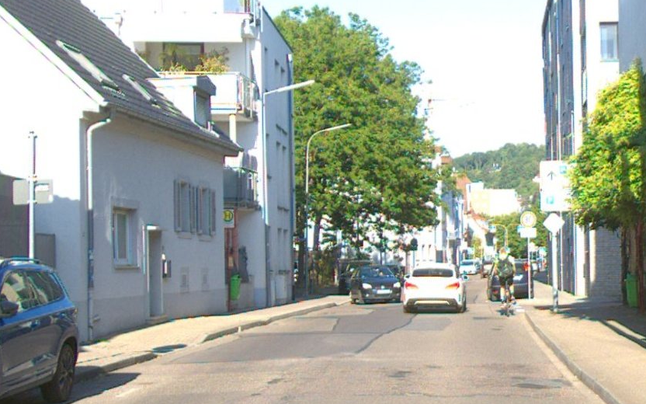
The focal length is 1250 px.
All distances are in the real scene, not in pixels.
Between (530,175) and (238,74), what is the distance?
14.5 metres

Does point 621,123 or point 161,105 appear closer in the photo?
point 621,123

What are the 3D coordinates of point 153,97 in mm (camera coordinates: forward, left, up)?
(33608, 4381, 2588)

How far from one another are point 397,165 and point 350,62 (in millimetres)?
6550

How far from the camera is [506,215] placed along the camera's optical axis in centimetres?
4770

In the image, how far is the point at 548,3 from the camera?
64.5 metres

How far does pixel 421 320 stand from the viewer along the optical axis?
32649 mm

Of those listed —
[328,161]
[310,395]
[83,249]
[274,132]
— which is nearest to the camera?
[310,395]

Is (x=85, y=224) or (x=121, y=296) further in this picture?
(x=121, y=296)

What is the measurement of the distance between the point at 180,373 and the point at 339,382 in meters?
3.97

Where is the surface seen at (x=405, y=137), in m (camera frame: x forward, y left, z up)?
(76.63, -5.05, 3.79)

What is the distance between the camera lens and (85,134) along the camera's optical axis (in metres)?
26.3

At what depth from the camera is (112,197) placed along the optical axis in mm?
27954

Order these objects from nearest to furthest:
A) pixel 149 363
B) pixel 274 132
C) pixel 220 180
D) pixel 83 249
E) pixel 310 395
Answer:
pixel 310 395 → pixel 149 363 → pixel 83 249 → pixel 220 180 → pixel 274 132

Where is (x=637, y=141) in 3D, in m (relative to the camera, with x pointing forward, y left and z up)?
(24.49, -6.23, 1.16)

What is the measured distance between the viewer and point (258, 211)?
43982mm

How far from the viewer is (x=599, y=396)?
1445 cm

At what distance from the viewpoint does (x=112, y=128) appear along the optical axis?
27.7 meters

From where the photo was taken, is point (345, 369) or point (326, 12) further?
point (326, 12)

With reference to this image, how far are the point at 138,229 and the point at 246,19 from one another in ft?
48.8

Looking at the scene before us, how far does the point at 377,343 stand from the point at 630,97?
9.84 m

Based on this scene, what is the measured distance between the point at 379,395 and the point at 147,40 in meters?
28.0

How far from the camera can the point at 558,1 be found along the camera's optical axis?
56186mm
